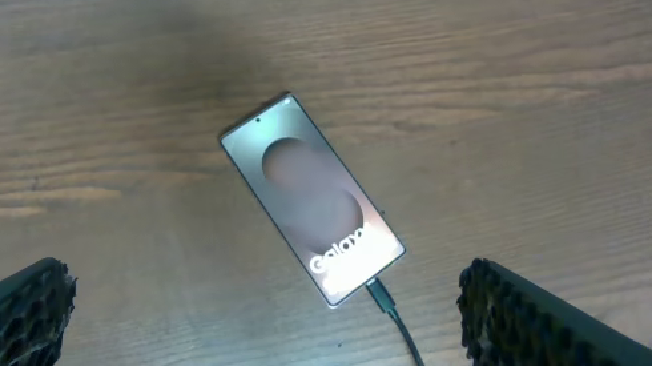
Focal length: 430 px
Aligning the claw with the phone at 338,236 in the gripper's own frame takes 55mm to the right and 154mm down.
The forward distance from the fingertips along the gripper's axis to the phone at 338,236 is 202mm.
